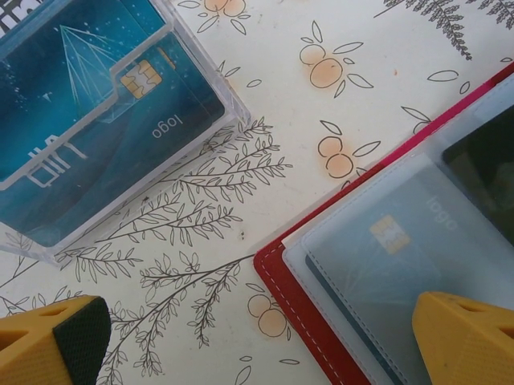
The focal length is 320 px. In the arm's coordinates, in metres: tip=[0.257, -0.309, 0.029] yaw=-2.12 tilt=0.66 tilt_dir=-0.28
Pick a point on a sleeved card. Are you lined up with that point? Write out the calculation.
Sleeved card: pixel (391, 241)
Going straight down, the gripper lands at: (271, 300)
Offset right in the image ≈ 0.040 m
Offset up in the image ≈ 0.020 m
Image right, in the arm's axes = (cos(yaw), sin(yaw)) = (cos(-2.12), sin(-2.12)) = (-0.522, -0.853)
Image up, in the arm's axes = (-sin(yaw), cos(yaw)) = (0.853, -0.522)
Move = offset right · image right + offset up · image up = 0.040 · (-0.522, -0.853) + 0.020 · (0.853, -0.522) = (-0.004, -0.045) m
New position = tip + move = (0.257, -0.309) + (-0.004, -0.045) = (0.253, -0.354) m
Distance to move = √((-0.004)² + (-0.045)²) = 0.045 m
Lined up (within 0.02 m)? 0.045 ≥ 0.02, so no
